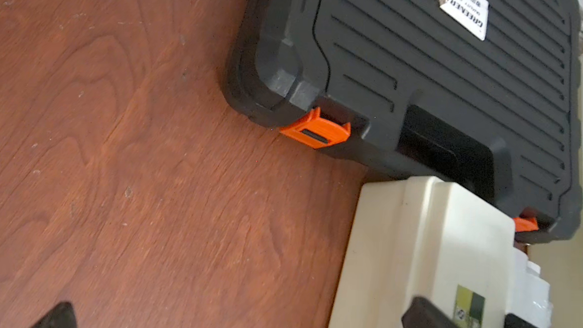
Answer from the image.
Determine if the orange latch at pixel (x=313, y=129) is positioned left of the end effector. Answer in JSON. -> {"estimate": false}
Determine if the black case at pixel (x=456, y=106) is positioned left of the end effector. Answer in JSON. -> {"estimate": false}
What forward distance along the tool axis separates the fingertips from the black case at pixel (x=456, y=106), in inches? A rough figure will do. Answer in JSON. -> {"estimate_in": 7}
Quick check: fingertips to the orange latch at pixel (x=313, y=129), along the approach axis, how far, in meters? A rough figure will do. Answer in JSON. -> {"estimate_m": 0.15}
